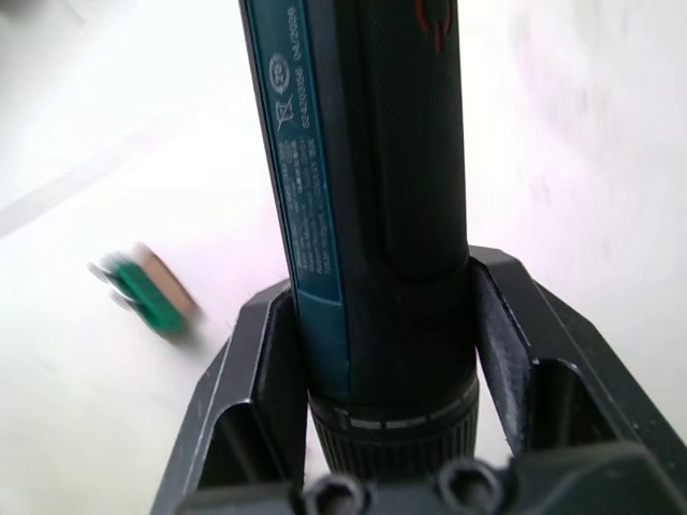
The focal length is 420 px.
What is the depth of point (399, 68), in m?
0.061
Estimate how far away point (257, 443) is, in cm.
6.3
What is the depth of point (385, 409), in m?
0.077
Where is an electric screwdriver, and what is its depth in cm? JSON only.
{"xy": [356, 77], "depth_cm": 6.0}
